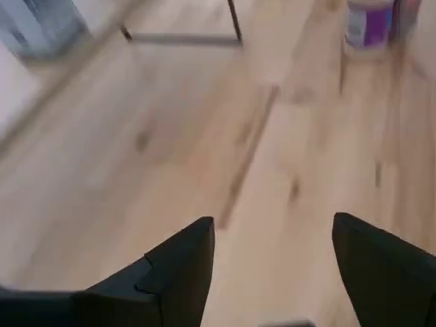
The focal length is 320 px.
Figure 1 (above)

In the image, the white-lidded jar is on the right.
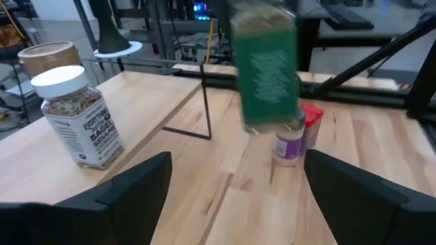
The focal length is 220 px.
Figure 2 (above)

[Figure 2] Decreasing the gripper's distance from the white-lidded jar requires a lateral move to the left.
